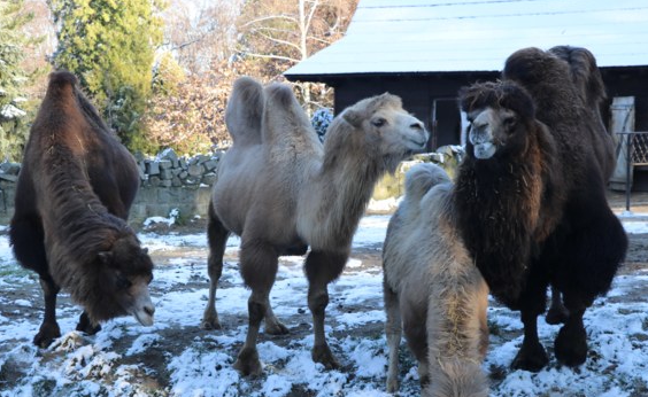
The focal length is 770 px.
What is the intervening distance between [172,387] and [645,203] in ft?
42.9

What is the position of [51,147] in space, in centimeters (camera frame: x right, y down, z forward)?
(-215, -40, 602)

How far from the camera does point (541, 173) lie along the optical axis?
14.1 ft

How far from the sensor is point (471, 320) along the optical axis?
3942mm

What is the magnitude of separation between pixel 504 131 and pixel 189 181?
1156cm

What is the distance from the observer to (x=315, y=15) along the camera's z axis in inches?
1354

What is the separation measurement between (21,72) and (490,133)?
20.2 m

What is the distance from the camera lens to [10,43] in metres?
20.9

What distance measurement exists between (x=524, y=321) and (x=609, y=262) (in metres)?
0.69

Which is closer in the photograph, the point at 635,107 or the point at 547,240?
the point at 547,240

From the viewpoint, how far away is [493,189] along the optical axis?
416cm

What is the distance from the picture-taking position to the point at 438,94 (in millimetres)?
19726

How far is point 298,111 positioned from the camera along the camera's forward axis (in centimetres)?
619

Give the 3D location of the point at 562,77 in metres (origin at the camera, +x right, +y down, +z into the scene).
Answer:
(1.61, -0.82, 5.20)

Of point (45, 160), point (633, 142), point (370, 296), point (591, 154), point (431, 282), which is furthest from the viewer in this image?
point (633, 142)

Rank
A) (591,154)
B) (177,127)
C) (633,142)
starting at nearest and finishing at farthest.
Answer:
(591,154), (633,142), (177,127)

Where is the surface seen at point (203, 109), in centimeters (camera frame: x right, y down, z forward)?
(-413, -306, 2635)

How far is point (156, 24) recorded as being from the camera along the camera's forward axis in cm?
2831

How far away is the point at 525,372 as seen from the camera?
16.2ft

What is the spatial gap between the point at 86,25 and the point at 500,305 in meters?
22.9

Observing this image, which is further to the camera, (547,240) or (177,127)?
(177,127)

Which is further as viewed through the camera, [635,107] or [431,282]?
[635,107]

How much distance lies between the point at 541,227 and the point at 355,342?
2025 mm
